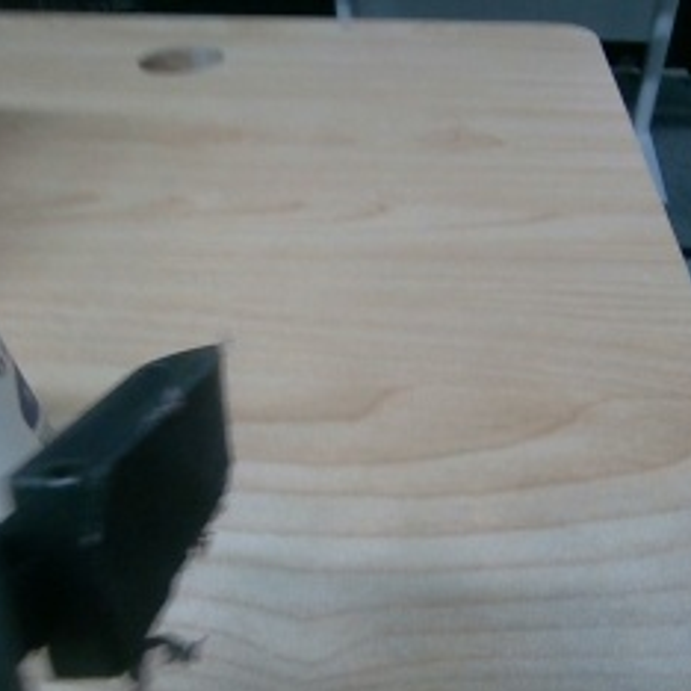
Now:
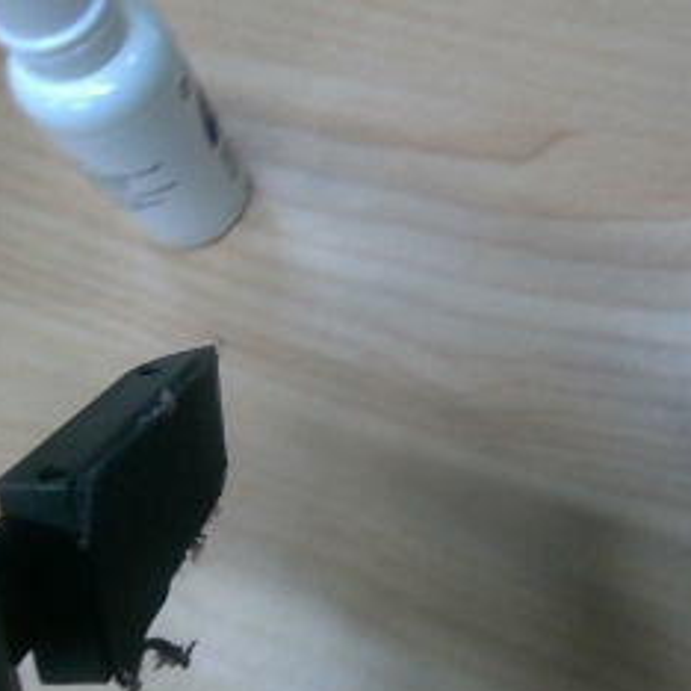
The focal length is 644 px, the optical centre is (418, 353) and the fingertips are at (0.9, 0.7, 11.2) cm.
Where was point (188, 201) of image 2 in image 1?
out of view
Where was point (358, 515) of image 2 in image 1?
out of view
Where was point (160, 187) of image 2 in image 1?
out of view
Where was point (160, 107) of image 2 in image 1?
out of view
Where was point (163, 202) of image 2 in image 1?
out of view
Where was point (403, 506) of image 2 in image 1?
out of view
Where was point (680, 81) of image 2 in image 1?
[484, 338]
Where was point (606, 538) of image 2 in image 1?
out of view
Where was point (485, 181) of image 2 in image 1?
[324, 440]
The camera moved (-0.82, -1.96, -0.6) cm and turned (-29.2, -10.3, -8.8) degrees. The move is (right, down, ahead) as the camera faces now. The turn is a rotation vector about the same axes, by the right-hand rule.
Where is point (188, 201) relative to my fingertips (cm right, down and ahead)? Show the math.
Match in image 1: out of view, so can't triangulate
Estimated depth: about 14.2 cm
Right of the camera = (x - centre x) * depth / focal length = (188 - 418) * 14.2 / 644 = -5.1 cm
Down from the camera = (y - centre y) * depth / focal length = (201 - 353) * 14.2 / 644 = -3.4 cm
From the fingertips = (right, down, depth) - fingertips = (-5.1, -3.4, 14.2) - (0.9, 0.7, 11.2) = (-6.0, -4.1, 3.0) cm
Between the fingers? no
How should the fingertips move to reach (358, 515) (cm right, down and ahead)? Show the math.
Match in image 1: out of view, so can't triangulate
Estimated depth: about 13.7 cm
Right of the camera = (x - centre x) * depth / focal length = (358 - 418) * 13.7 / 644 = -1.3 cm
Down from the camera = (y - centre y) * depth / focal length = (515 - 353) * 13.7 / 644 = 3.4 cm
From the fingertips = (right, down, depth) - fingertips = (-1.3, 3.4, 13.7) - (0.9, 0.7, 11.2) = (-2.2, 2.7, 2.5) cm
Between the fingers? no
